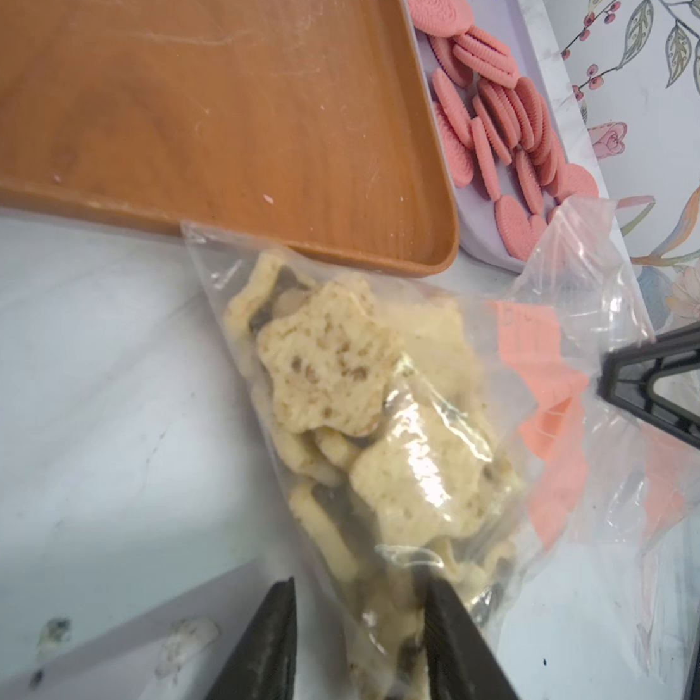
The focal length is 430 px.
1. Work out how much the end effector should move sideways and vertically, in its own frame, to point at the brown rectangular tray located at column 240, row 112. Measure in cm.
left 3.8 cm / up 9.4 cm
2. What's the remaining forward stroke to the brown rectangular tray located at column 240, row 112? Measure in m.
0.086 m
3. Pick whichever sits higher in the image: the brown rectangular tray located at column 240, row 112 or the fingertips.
the brown rectangular tray located at column 240, row 112
